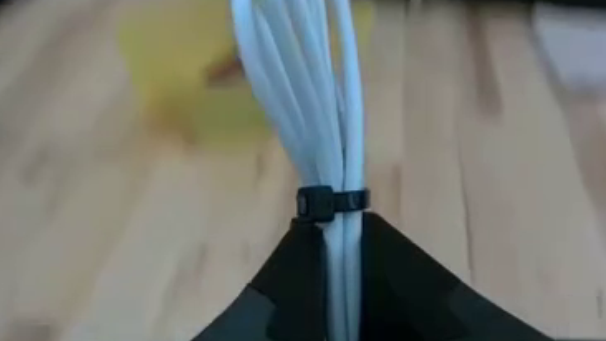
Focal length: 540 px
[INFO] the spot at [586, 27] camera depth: 57.1 centimeters
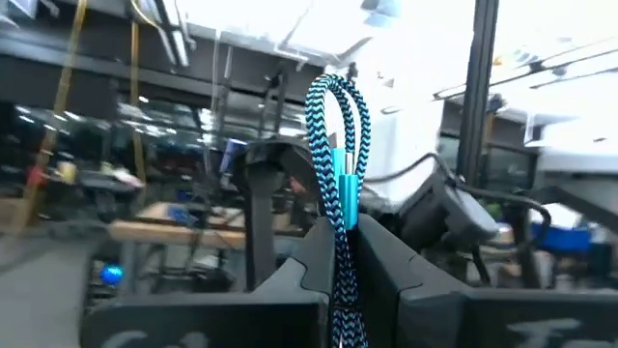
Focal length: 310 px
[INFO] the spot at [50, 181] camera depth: 340.7 centimeters
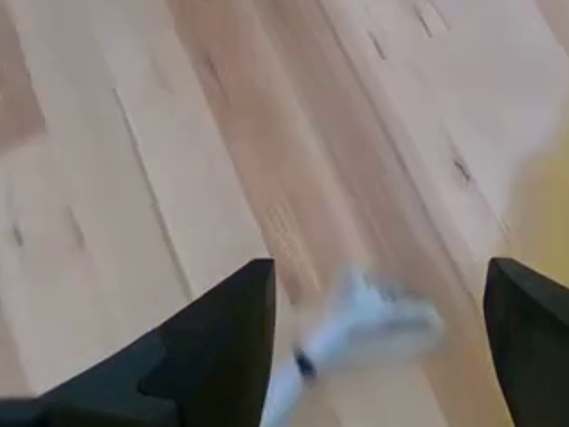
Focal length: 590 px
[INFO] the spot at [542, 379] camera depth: 8.0 centimeters
